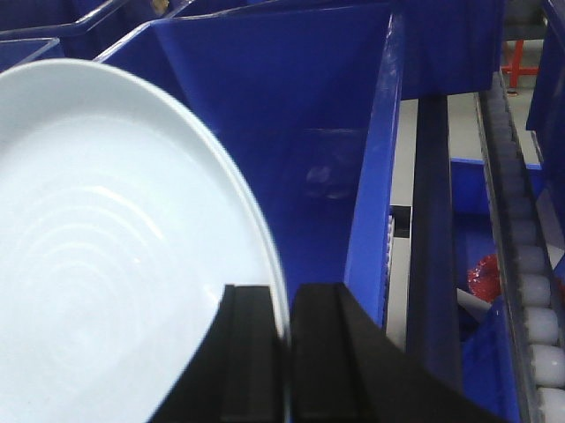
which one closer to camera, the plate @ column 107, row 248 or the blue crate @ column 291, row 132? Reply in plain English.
The plate is closer to the camera.
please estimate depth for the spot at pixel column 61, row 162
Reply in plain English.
Close to 168mm.
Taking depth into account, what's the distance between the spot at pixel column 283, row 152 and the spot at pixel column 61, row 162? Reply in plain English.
Looks like 445mm.
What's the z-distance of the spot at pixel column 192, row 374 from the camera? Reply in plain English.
Roughly 80mm from the viewpoint.
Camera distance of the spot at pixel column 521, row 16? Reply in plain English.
Approximately 884mm.
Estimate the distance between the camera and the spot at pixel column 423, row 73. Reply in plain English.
Roughly 579mm.
